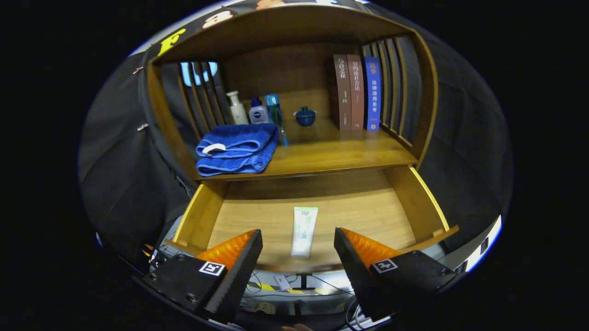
### Which one's nearer, the surface at 284,126 or the white pump bottle at 237,108?
[A] the surface at 284,126
[B] the white pump bottle at 237,108
B

### Does the slim translucent blue bottle at 274,112 sit beyond the 700 mm mark from the camera?
[A] Yes
[B] No
B

### Depth of the folded blue towel at 237,149 from the viewer?
[A] 1068 mm
[B] 569 mm
[C] 304 mm
C

